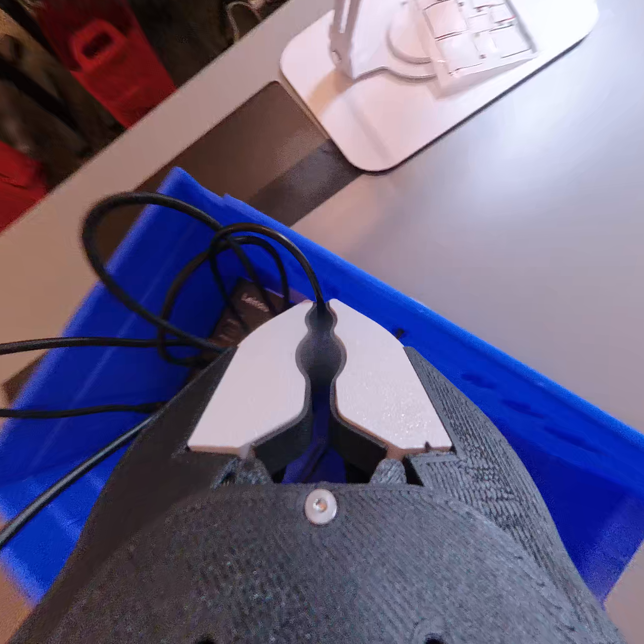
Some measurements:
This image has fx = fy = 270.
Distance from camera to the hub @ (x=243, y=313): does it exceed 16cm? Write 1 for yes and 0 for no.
1

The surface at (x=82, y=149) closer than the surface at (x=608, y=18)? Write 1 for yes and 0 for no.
0

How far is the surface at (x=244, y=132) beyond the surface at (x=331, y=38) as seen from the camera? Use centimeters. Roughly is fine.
5

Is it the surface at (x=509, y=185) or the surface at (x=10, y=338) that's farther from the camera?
surface at (x=10, y=338)

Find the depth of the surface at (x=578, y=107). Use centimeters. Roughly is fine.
21

